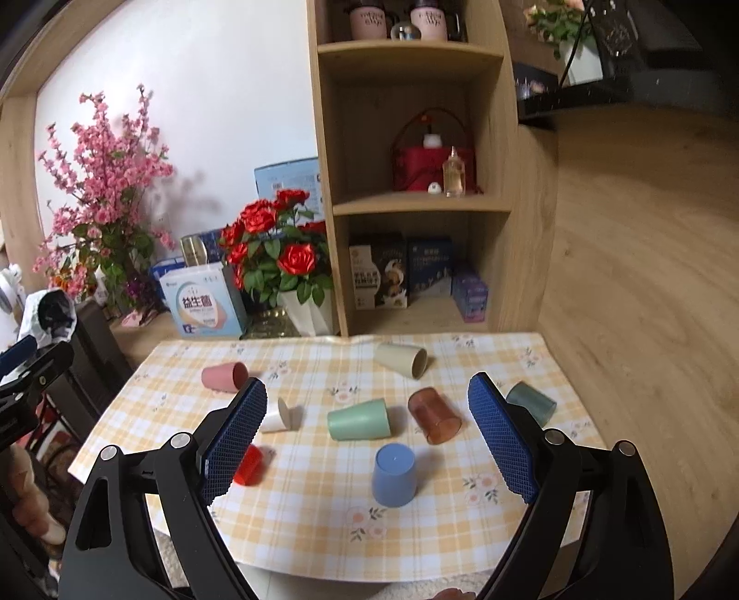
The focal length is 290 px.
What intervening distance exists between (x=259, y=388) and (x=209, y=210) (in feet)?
3.576

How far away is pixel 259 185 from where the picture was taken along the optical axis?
82.6cm

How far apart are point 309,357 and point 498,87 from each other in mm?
814

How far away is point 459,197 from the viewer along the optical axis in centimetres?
61.4

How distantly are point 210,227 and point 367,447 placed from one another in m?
0.980

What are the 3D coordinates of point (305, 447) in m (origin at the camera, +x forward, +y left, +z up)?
(0.468, 0.108, -0.255)

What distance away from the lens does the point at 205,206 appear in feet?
3.077

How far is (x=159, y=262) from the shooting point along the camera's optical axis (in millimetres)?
1016

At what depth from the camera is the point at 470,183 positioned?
2.318 ft

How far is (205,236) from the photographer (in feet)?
2.687

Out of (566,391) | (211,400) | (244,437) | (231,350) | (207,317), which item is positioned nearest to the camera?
(244,437)

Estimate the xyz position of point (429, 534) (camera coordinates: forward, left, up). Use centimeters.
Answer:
(30.6, -9.3, -32.8)

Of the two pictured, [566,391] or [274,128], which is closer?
[566,391]

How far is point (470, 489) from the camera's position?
14.26 inches

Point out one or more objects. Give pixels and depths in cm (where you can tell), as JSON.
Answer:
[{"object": "grey cup", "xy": [530, 403]}, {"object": "cream cup", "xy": [400, 360], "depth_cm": 59.5}, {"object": "blue cup", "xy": [394, 474], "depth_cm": 31.6}, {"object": "brown cup", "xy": [434, 415], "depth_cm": 44.0}, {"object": "green cup", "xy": [359, 419], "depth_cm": 45.6}]

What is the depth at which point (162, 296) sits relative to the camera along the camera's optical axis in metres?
1.032

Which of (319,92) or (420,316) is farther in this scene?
(420,316)

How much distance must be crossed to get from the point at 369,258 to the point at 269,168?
43.8cm
